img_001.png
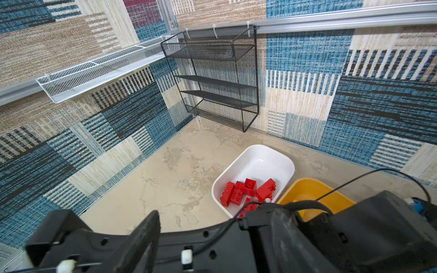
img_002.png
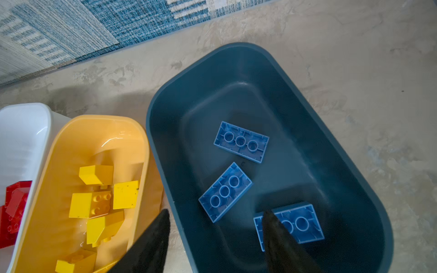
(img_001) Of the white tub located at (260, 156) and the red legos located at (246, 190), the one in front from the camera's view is the red legos.
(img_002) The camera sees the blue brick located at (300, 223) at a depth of 16.4 cm.
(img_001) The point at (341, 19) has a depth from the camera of 33.5 cm.
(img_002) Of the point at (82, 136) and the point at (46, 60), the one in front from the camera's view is the point at (82, 136).
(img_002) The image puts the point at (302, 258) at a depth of 6.2 cm.
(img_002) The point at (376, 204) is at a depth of 11.8 cm.
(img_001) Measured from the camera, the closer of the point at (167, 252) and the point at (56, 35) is the point at (167, 252).
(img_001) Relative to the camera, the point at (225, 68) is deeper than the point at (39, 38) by 22.2 cm.
